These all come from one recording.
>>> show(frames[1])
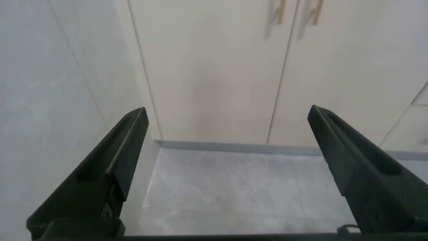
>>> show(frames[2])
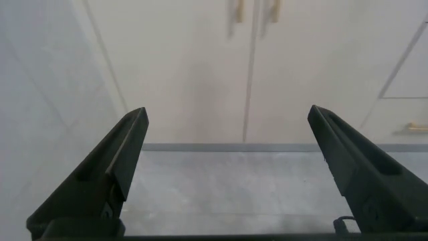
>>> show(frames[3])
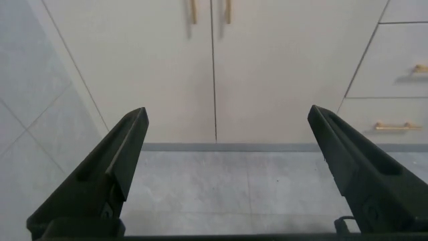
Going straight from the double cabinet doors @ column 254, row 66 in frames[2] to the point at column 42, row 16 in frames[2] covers nineteen inches.
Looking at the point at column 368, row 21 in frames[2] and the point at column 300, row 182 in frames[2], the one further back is the point at column 300, row 182 in frames[2].
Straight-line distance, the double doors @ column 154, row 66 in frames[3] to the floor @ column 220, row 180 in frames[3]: eighteen inches.
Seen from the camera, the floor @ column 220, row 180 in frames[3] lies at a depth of thirty-two inches.
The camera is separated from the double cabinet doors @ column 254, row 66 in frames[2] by twenty-four inches.
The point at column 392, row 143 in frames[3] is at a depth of thirty-one inches.
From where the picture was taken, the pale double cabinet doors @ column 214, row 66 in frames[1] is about twenty-four inches away.
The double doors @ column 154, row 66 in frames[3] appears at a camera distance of twenty-four inches.
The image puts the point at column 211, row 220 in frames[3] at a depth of twenty-eight inches.
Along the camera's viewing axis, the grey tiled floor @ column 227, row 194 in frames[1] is thirty inches out.
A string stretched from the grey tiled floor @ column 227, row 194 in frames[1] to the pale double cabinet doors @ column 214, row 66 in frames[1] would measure seventeen inches.
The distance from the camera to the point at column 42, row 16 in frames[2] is seventeen inches.
